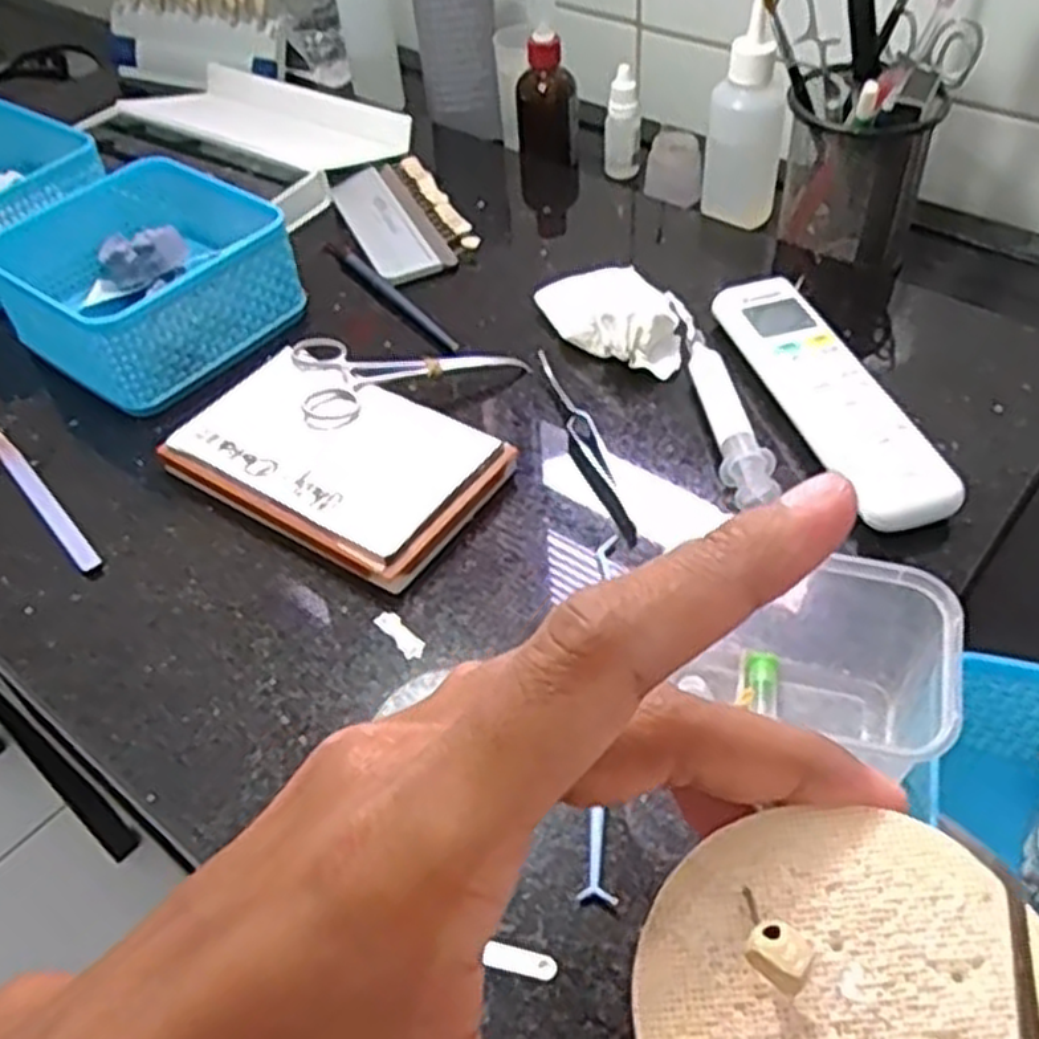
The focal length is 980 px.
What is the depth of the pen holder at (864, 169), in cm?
58.9
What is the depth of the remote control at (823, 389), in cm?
48.7
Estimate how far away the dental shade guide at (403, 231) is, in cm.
64.3
